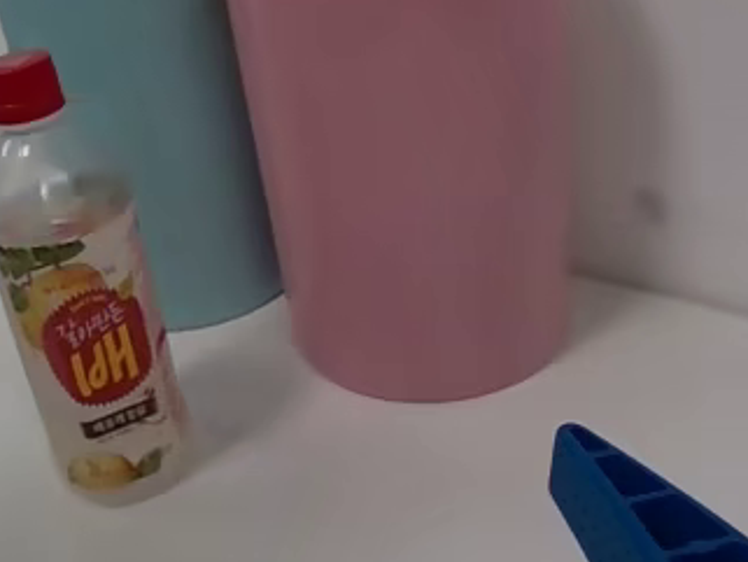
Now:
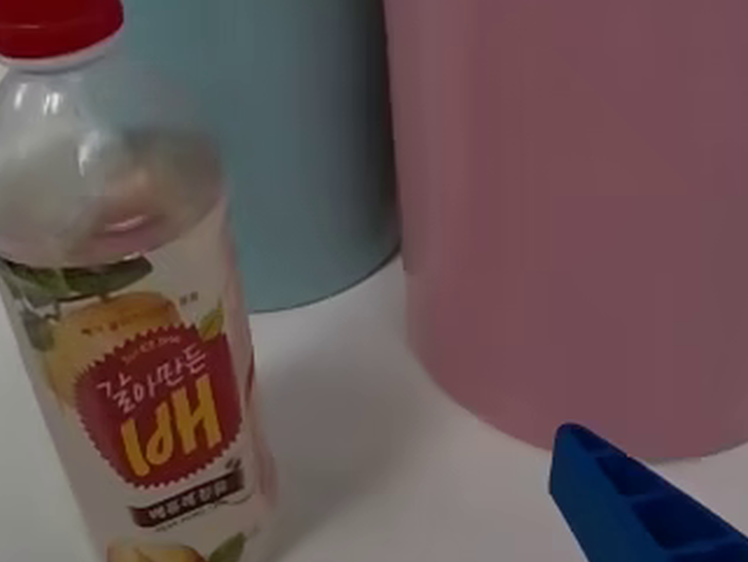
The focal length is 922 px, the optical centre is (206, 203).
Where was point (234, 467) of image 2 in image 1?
[149, 395]
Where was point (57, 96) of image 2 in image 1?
[27, 147]
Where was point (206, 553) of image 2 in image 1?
[134, 461]
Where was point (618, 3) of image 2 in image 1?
[356, 84]
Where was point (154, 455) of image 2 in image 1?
[94, 381]
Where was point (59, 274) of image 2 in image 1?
[30, 251]
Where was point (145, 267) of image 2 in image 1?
[81, 246]
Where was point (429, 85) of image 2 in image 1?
[271, 146]
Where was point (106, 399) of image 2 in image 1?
[61, 338]
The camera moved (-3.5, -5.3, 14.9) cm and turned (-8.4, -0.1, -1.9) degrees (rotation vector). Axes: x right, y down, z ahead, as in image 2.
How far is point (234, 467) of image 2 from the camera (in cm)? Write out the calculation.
In image 1: (149, 395)
Lens distortion: small
With the camera's turn undone = (149, 395) rotated by (8.4, 0.1, 1.9) degrees = (148, 255)
Shift in y = 255 - 467 = -212 px
Pixels from centre = 255 - 203 = 52 px
Depth = (focal length * move down - pixels from centre * move ahead) / shift = (922 * (-5.3) - 52 * 14.9) / (-212) = (-4886.6 - 774.8) / (-212) = -5661.4 / (-212) = 26.7 cm
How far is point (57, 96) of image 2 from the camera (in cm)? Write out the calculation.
In image 1: (27, 147)
Lens distortion: small
With the camera's turn undone = (27, 147) rotated by (8.4, 0.1, 1.9) degrees = (29, 3)
Shift in y = 3 - 96 = -93 px
Pixels from centre = 3 - 203 = -200 px
Depth = (focal length * move down - pixels from centre * move ahead) / shift = (922 * (-5.3) - (-200) * 14.9) / (-93) = (-4886.6 - (-2980)) / (-93) = -1906.6 / (-93) = 20.5 cm
